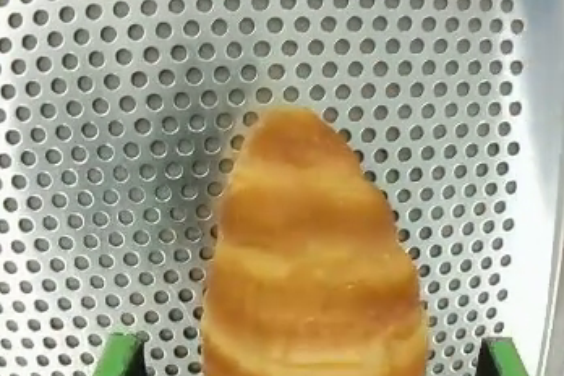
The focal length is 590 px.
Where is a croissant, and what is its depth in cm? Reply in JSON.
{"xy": [313, 311], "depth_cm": 14.6}
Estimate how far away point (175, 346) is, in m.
0.19
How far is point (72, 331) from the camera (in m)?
0.18
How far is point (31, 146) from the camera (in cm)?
16.4
